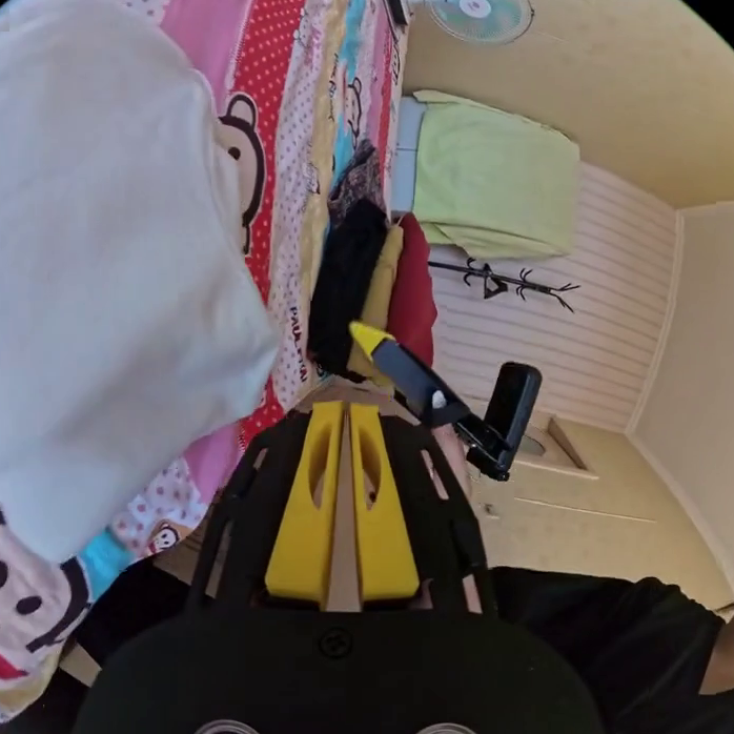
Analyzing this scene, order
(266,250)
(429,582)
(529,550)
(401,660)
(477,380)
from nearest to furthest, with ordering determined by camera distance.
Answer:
(401,660) < (429,582) < (266,250) < (529,550) < (477,380)

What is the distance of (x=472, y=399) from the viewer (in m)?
2.215

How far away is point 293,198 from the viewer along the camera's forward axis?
397mm

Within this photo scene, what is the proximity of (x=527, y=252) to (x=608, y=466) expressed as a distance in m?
1.519

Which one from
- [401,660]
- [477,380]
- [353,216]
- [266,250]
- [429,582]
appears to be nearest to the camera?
[401,660]

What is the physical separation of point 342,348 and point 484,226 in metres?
1.538

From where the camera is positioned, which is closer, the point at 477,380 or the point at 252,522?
the point at 252,522

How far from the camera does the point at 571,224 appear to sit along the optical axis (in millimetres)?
1548

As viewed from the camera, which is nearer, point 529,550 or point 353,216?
point 353,216

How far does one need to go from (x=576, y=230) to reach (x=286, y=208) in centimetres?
219.4

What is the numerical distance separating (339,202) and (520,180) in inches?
62.93

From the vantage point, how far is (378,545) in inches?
2.57

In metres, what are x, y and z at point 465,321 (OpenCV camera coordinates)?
(0.696, -0.334, 2.044)

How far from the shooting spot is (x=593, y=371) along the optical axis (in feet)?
6.391

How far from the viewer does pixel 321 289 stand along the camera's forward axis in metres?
0.531

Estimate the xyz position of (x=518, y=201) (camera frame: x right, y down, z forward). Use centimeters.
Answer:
(91.9, -103.1, 153.9)

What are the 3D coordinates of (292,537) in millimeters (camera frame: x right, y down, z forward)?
(-19, 43, 65)

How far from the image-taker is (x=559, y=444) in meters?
1.918

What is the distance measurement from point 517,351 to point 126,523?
2287 mm

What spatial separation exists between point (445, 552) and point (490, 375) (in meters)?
2.258

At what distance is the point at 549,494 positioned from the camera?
1264 mm

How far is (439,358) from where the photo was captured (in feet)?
7.120
